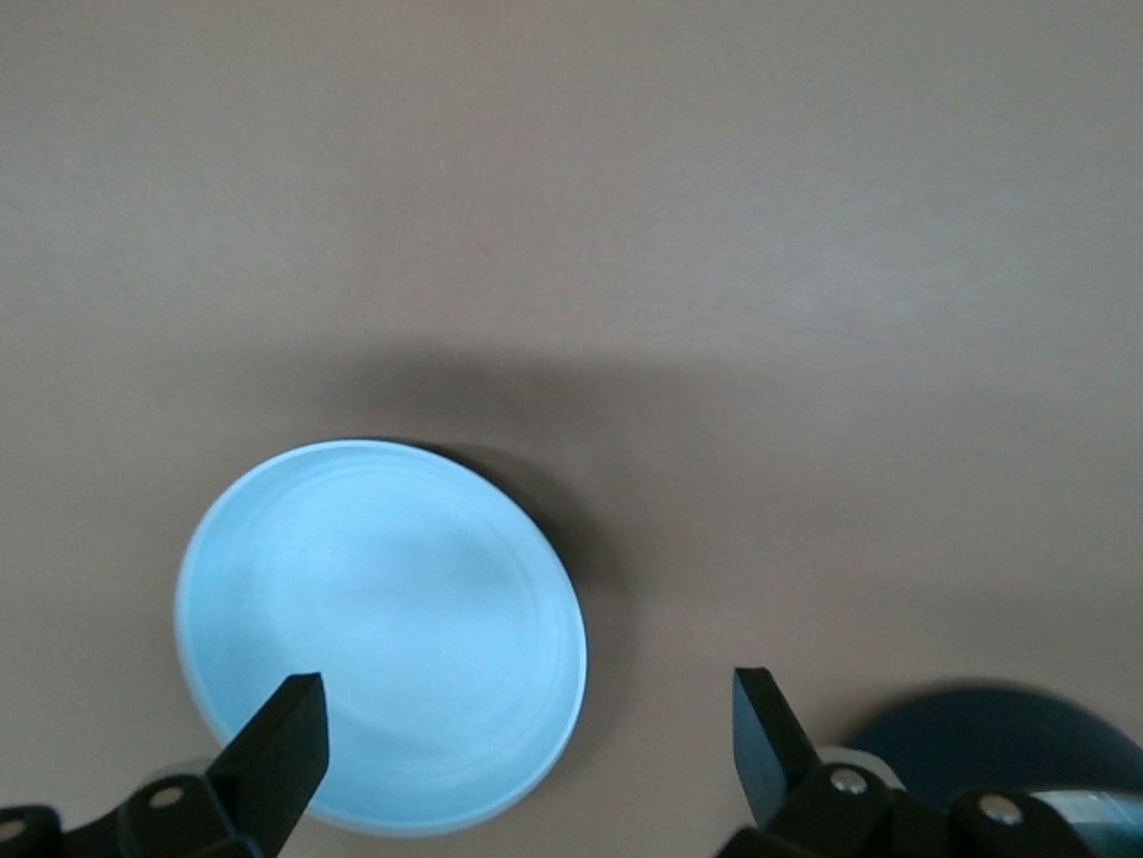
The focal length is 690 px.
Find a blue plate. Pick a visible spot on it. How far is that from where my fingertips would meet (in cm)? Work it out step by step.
Where the fingertips would meet: pixel (530, 683), depth ≈ 16.4 cm
Blue plate: pixel (370, 563), depth ≈ 34.2 cm
Ahead = object depth - fingertip depth = 34.2 - 16.4 = 17.8 cm
Right of the fingertips ≈ -9.1 cm
Down from the fingertips ≈ 0.6 cm
Distance = sqrt(ahead^2 + right^2 + down^2) = sqrt(17.8^2 + (-9.1)^2 + 0.6^2) = 20.0 cm
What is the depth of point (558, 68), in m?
0.298
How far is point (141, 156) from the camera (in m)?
0.334
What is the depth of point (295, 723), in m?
0.133
